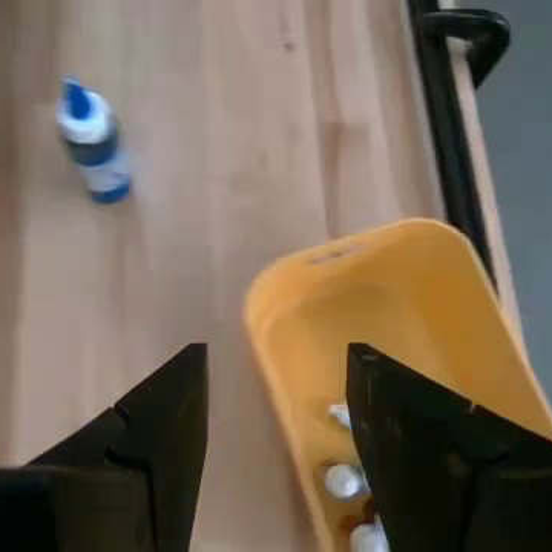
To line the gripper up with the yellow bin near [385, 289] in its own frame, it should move 10 cm to the right and 8 cm down.
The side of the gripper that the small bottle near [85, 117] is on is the left.
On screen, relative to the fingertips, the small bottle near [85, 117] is higher.
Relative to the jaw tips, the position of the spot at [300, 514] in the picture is lower.
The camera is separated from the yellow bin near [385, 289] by 36 cm.
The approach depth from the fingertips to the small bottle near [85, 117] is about 20 cm.
